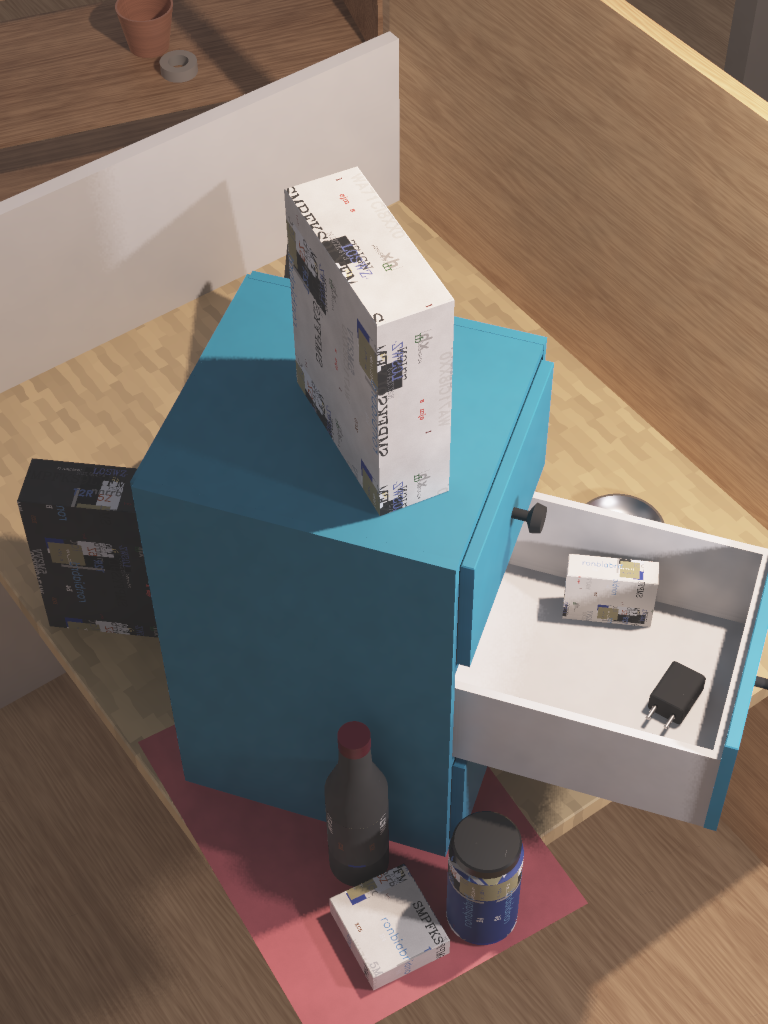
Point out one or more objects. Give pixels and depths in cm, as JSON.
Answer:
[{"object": "box", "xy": [610, 590], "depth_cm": 170.5}, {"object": "charger", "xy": [676, 693], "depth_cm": 166.1}]

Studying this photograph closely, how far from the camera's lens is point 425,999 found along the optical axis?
2307 millimetres

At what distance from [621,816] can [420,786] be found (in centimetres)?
86.8

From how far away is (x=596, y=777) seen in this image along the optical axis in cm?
160.0

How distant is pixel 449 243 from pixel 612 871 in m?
0.88

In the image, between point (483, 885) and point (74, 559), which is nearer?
point (483, 885)

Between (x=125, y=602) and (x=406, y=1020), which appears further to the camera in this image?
(x=406, y=1020)

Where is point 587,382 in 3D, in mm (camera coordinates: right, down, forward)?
(252, -160, 2186)

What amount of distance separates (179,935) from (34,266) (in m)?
0.92

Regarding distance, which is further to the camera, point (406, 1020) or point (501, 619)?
point (406, 1020)

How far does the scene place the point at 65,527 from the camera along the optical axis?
5.944ft

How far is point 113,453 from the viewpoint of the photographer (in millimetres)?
2118

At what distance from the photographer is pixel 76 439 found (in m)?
2.13

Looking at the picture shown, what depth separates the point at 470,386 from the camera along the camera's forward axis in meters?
1.54

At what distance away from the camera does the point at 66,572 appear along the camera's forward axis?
1872mm

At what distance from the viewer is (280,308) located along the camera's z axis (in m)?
1.60

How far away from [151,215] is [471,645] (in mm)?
871

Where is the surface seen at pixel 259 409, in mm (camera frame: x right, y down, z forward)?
(-107, -88, 1522)
